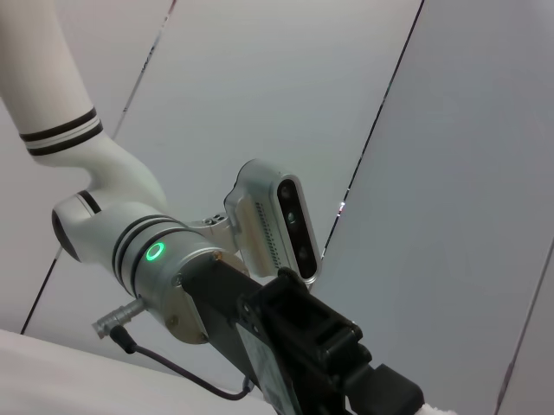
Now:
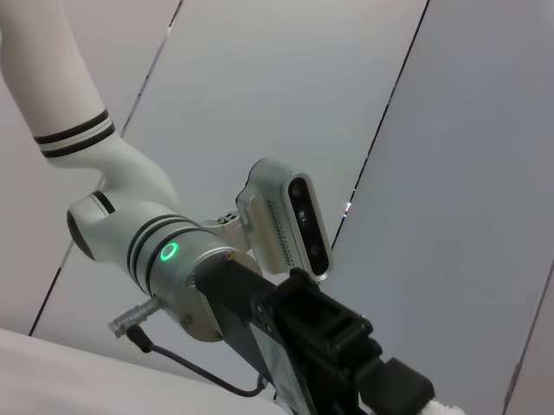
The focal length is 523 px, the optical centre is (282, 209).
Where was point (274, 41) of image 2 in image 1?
[269, 39]
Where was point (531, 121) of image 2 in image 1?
[524, 121]
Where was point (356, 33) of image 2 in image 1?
[350, 32]
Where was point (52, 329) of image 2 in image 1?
[44, 327]
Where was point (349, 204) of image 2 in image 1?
[343, 203]
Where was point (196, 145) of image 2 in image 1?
[189, 144]
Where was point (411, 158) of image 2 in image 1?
[405, 158]
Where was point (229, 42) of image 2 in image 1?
[223, 41]
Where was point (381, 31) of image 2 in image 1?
[375, 31]
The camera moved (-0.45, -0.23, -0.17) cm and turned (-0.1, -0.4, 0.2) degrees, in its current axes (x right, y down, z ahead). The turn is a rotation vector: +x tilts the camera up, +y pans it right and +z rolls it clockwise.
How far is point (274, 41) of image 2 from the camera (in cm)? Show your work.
Same point in image 1: (269, 39)
Lens distortion: small
With the camera's turn undone = (269, 39) rotated by (0.1, 0.4, -0.2) degrees = (272, 38)
Parallax in y = 38 - 41 = -3 px, too small to triangulate
Depth ≈ 87.8 cm
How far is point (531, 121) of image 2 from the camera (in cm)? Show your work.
Same point in image 1: (524, 121)
Lens distortion: small
With the camera's turn undone = (524, 121) rotated by (0.1, 0.4, -0.2) degrees = (528, 119)
Parallax in x = 528 - 531 = -3 px, too small to triangulate
Depth ≈ 69.7 cm
